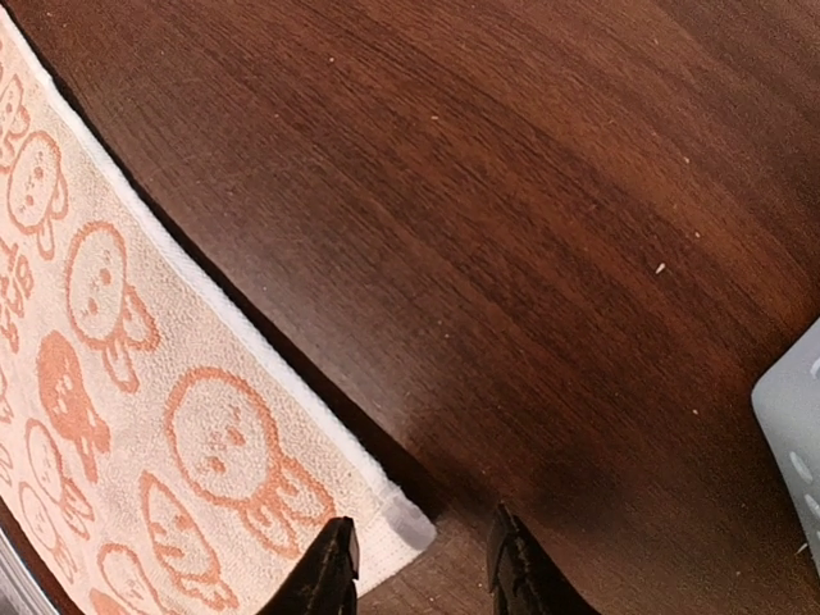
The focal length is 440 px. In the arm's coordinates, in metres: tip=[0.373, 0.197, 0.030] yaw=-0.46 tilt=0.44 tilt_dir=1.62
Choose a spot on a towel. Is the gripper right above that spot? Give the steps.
Towel: pixel (174, 467)
Going straight down, the gripper lands at: (437, 504)
Offset right in the picture ≈ -0.094 m
Offset up in the picture ≈ -0.003 m
Picture right, in the arm's axes = (cos(yaw), sin(yaw)) = (cos(-0.46), sin(-0.46)) = (0.896, -0.444)
Picture up, in the arm's axes = (-sin(yaw), cos(yaw)) = (0.444, 0.896)
Move = offset right × picture right + offset up × picture up = -0.094 × (0.896, -0.444) + (-0.003) × (0.444, 0.896) = (-0.086, 0.039) m
Goal = tip + move = (0.373, 0.197) + (-0.086, 0.039) = (0.287, 0.236) m
Length of the move = √((-0.086)² + 0.039²) = 0.094 m
Lined up (within 0.02 m)? 0.094 ≥ 0.02, so no
